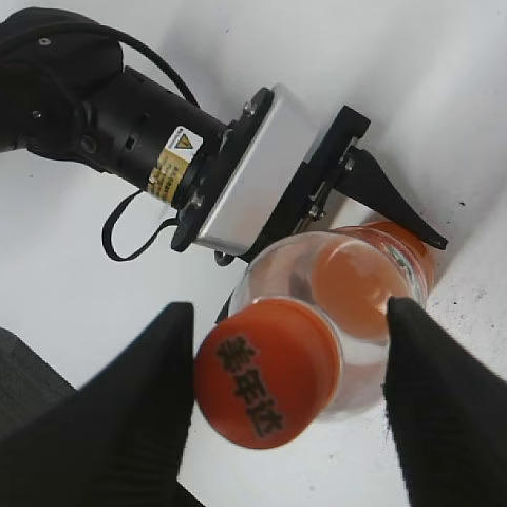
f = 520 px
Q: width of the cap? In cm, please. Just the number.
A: 3.3
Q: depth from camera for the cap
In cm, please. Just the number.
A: 10.5
